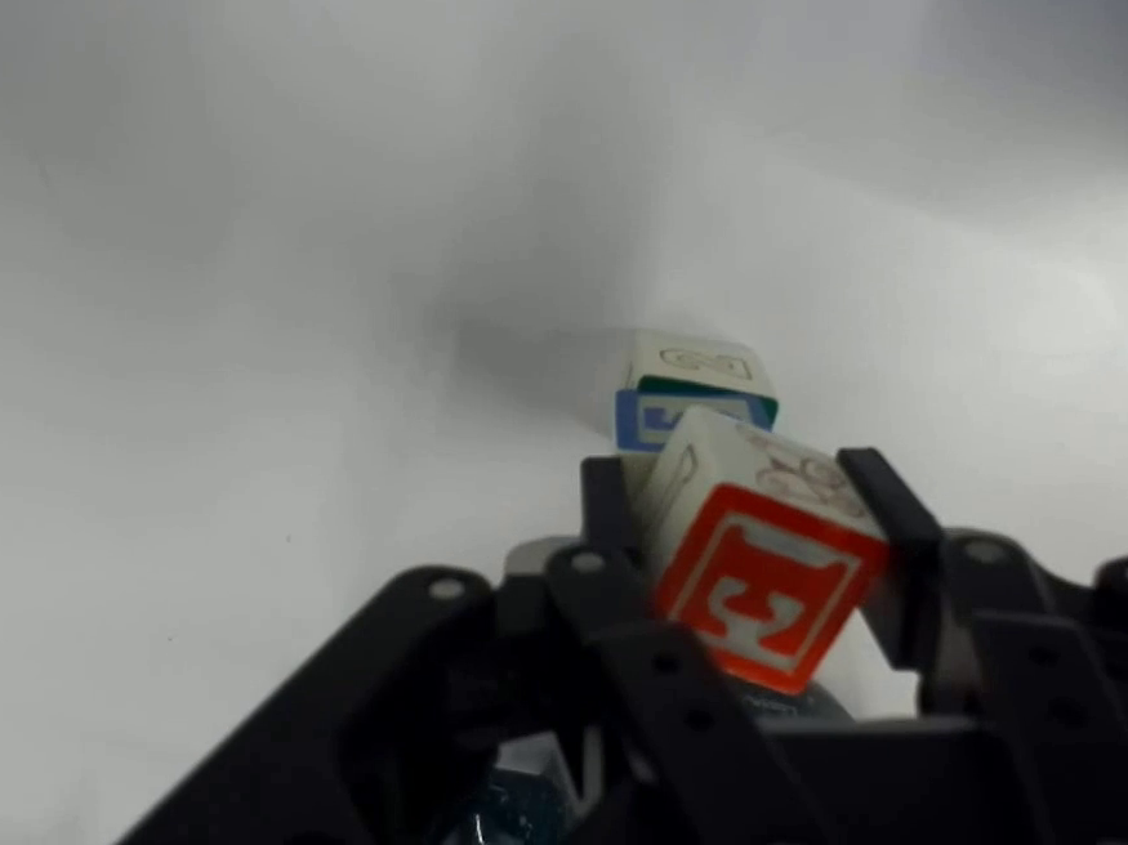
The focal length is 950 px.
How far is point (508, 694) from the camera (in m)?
0.119
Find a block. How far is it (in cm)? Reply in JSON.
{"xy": [767, 562], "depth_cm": 14.2}
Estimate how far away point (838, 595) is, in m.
0.144
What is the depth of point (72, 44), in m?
0.202
